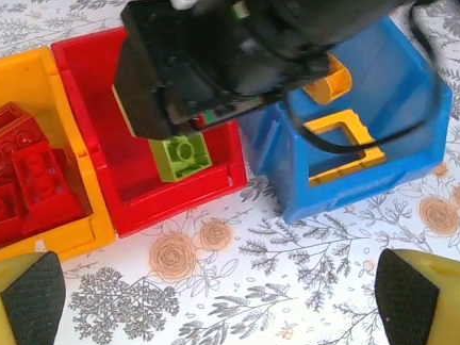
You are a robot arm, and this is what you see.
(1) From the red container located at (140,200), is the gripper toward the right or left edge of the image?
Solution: right
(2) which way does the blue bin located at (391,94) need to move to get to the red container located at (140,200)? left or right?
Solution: left
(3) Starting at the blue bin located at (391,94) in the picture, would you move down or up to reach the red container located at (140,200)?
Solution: down
